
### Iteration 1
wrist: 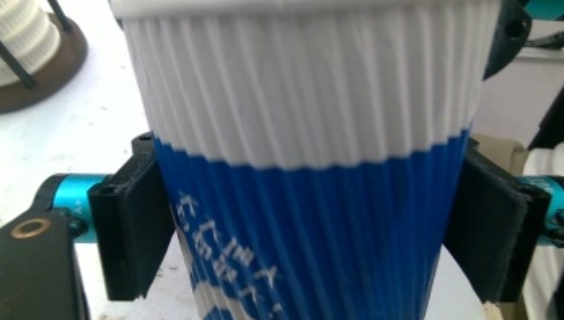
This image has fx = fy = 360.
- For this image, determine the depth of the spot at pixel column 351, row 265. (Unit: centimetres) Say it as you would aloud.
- seven centimetres
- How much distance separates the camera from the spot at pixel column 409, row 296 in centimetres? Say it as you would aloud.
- eight centimetres
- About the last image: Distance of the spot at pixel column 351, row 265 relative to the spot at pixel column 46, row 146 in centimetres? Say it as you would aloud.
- twenty-four centimetres
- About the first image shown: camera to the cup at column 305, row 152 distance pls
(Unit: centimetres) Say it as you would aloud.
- six centimetres

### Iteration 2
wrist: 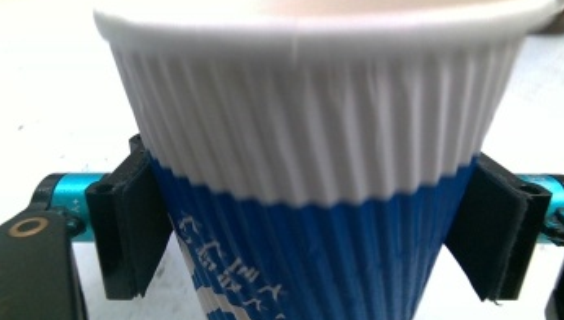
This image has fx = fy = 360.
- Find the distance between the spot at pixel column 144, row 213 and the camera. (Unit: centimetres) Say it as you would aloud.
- eight centimetres
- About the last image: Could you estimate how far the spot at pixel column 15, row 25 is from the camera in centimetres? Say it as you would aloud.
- twenty-two centimetres
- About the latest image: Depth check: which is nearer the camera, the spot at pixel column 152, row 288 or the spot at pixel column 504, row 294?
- the spot at pixel column 504, row 294
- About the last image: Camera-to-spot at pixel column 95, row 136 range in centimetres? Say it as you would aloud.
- sixteen centimetres
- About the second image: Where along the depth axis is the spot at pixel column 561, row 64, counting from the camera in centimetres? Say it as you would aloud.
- twenty-seven centimetres
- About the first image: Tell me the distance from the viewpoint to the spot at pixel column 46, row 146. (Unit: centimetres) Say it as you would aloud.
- twenty-three centimetres
